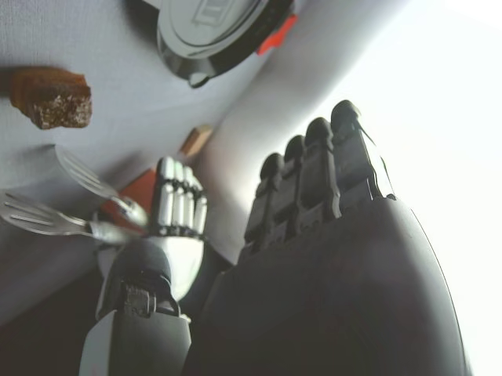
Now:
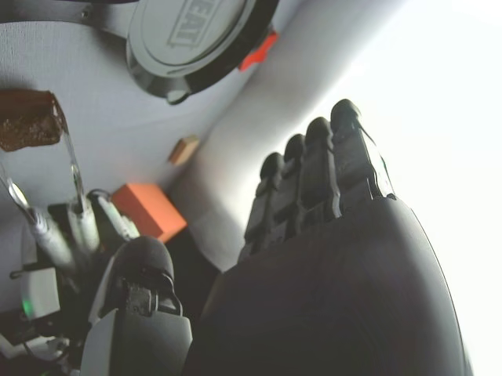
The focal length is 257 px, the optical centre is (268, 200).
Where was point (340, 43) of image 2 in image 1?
[359, 26]
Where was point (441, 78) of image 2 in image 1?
[462, 62]
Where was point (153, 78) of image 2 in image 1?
[178, 58]
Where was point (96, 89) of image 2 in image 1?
[120, 68]
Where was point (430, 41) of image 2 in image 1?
[451, 24]
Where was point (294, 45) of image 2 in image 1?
[311, 30]
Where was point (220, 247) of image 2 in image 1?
[230, 240]
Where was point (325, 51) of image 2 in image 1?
[343, 35]
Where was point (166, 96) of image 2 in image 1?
[189, 78]
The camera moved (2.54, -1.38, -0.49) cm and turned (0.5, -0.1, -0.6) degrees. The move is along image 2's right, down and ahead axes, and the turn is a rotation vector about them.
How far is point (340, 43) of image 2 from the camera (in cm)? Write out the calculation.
Match in image 1: (359, 26)
Lens distortion: small
Corrected for the turn = (359, 26) rotated by (-0.5, 0.1, 0.6) degrees = (361, 30)
Parallax in x = 361 - 340 = 21 px
Pixels from centre = 361 - 268 = 93 px
Depth = (focal length * move right - pixels from centre * move ahead) / parallax = (257 * 2.54 - 93 * (-0.49)) / 21 = (652.78 - (-45.57)) / 21 = 698.35 / 21 = 33.3 cm
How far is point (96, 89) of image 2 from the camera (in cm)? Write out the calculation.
Match in image 1: (120, 68)
Lens distortion: small
Corrected for the turn = (120, 68) rotated by (-0.5, 0.1, 0.6) degrees = (123, 69)
Parallax in x = 123 - 96 = 27 px
Pixels from centre = 123 - 268 = -145 px
Depth = (focal length * move right - pixels from centre * move ahead) / parallax = (257 * 2.54 - (-145) * (-0.49)) / 27 = (652.78 - 71.05) / 27 = 581.73 / 27 = 21.5 cm
